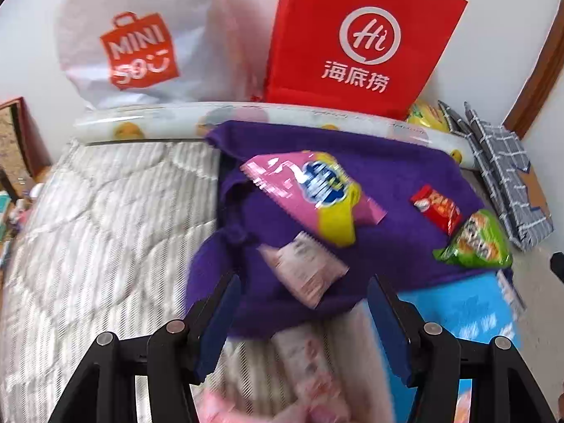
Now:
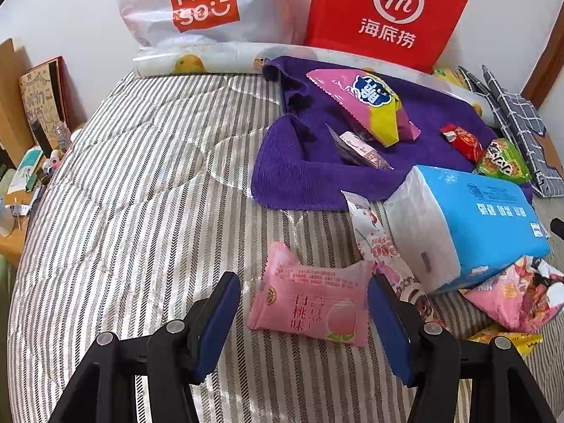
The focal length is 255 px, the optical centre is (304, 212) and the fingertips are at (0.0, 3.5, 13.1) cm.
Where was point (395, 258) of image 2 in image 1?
[331, 398]
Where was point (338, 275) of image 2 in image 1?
out of view
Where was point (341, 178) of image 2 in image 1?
[277, 316]
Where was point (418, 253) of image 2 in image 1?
[359, 390]
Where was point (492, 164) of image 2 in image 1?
[468, 246]
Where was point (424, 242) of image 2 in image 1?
[364, 383]
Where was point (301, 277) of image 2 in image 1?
out of view
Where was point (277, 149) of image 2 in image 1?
[207, 275]
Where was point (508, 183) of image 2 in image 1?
[483, 281]
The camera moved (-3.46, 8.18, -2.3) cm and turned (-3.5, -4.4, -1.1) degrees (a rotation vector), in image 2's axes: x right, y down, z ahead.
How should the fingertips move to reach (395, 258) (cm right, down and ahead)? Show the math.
Match in image 1: (331, 398)
Lens distortion: too large to triangulate
Estimated depth ≈ 16.2 cm
Right of the camera ≈ 6.1 cm
Down from the camera ≈ 3.1 cm
From the fingertips = (right, down, depth) − fingertips = (6.1, 3.1, 16.2) − (0.0, 3.5, 13.1) = (6.1, -0.4, 3.1) cm
Would closing now pinch that exact spot? no
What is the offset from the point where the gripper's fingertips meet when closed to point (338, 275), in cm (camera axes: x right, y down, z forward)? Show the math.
Match in image 1: out of view, so can't triangulate
Estimated depth ≈ 14.2 cm
Right of the camera = (x − centre x) × depth / focal length = (338 − 304) × 14.2 / 255 = 1.9 cm
Down from the camera = (y − centre y) × depth / focal length = (275 − 212) × 14.2 / 255 = 3.5 cm
From the fingertips = (right, down, depth) − fingertips = (1.9, 3.5, 14.2) − (0.0, 3.5, 13.1) = (1.9, 0.0, 1.1) cm
Would closing now pinch that exact spot? maybe
